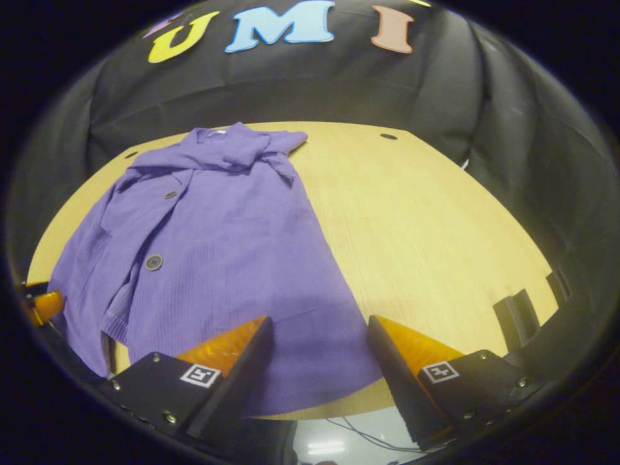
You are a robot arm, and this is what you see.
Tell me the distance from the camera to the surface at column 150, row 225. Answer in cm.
18.0 cm.

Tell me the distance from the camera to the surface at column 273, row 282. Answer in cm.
15.3 cm.

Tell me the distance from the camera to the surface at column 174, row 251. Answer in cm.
16.6 cm.

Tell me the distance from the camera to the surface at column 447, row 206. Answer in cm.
26.1 cm.

